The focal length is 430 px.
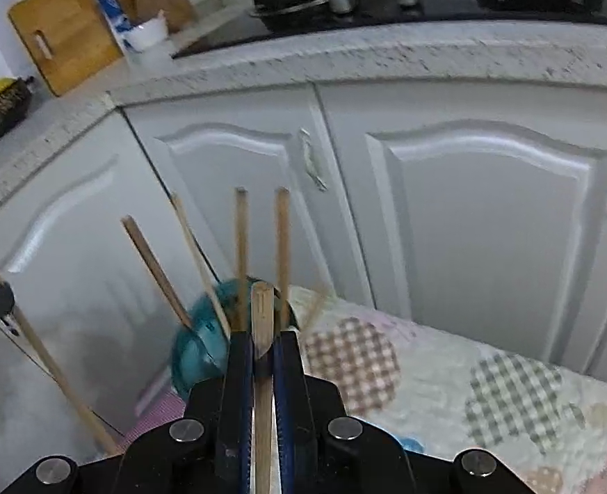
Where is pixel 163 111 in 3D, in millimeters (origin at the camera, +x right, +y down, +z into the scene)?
(-248, -243, 712)

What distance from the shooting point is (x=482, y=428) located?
1.145ft

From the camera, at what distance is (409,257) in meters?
0.682

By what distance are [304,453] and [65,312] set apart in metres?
0.811

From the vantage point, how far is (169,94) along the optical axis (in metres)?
0.643

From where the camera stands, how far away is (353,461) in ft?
0.237

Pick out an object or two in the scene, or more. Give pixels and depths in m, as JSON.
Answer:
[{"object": "quilted table cover", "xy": [528, 411], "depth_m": 0.344}]

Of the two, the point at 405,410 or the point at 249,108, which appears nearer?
the point at 405,410

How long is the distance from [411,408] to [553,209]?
0.309 metres

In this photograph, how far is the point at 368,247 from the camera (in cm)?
71.9

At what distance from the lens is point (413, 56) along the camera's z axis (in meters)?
0.416

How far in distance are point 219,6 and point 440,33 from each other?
90.2cm

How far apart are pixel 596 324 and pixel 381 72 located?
50.9 cm

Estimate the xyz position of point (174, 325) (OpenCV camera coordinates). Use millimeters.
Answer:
(-310, 193, 1000)

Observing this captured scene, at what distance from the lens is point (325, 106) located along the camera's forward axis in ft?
1.811

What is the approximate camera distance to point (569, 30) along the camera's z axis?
34.2cm

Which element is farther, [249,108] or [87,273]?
[87,273]

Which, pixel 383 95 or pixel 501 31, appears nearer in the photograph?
pixel 501 31
